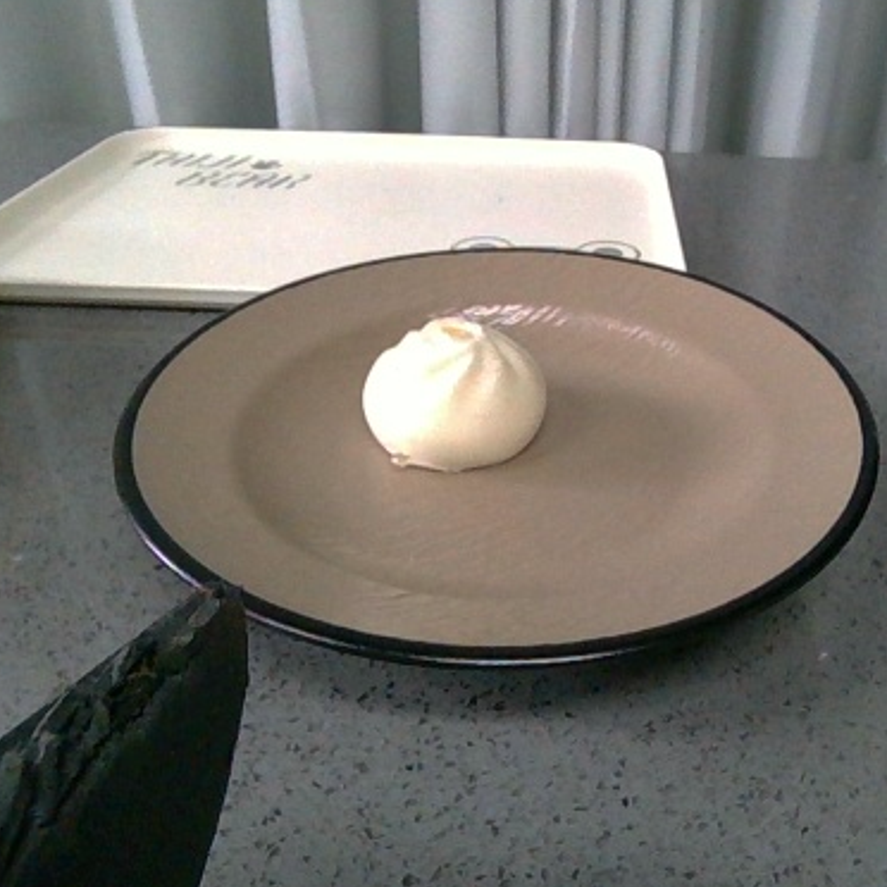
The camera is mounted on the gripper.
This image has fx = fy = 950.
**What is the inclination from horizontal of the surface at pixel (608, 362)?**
25 deg

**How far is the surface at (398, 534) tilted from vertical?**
88 deg

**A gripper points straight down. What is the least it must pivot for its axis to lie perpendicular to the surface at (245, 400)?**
31 deg

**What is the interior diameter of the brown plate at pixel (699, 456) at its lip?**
20.4 cm

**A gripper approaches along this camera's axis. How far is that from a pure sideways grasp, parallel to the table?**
33 deg

